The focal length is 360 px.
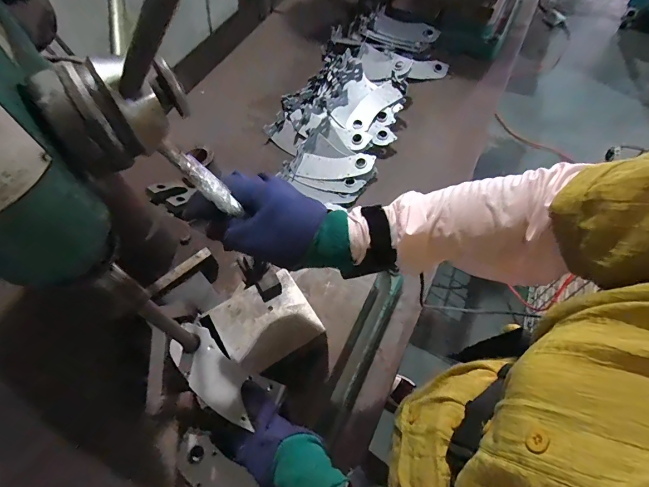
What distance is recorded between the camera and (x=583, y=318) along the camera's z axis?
244 mm

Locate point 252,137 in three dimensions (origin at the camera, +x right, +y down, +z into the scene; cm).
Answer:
(-17.8, -26.1, 89.0)

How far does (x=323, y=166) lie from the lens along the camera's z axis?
2.685 ft

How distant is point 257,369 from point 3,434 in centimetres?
46.0

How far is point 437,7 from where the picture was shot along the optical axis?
3.489 ft

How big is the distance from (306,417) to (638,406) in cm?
39.9

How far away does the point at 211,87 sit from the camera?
100.3cm

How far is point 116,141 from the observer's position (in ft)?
0.77

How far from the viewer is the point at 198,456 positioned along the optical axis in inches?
20.73

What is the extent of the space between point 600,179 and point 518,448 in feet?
0.68

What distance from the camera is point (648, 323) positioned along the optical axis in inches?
8.16

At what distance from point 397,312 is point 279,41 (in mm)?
855

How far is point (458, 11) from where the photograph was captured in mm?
993

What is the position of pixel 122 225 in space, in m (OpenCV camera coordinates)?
(-0.307, -0.027, 0.546)

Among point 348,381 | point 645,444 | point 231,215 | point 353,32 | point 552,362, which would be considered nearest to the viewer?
point 645,444

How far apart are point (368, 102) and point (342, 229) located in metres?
0.62

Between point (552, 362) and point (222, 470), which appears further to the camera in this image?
point (222, 470)

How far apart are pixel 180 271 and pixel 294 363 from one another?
0.24 meters

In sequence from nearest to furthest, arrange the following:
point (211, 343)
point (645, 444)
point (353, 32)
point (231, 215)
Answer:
point (645, 444) < point (231, 215) < point (211, 343) < point (353, 32)

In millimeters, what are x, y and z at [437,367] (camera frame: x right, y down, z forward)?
(404, 444, 1290)

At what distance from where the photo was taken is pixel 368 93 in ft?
2.91

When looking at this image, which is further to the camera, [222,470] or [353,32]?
[353,32]

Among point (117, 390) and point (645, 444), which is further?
point (117, 390)
